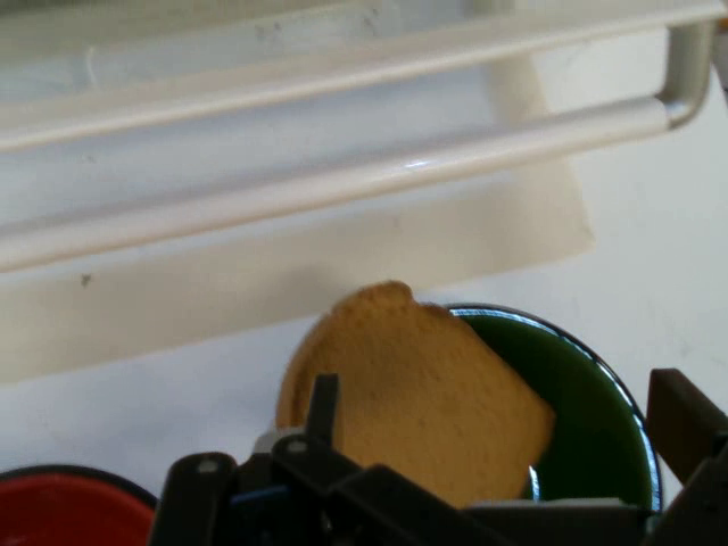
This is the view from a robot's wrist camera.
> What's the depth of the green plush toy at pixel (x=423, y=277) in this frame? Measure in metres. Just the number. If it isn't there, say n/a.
n/a
> Distance between the spot at (x=35, y=418) and the spot at (x=557, y=436) please
Measure in metres. Just the number.
0.273
> Depth estimate for the spot at (x=309, y=208), please. Measure in metres. Just the number.
0.308
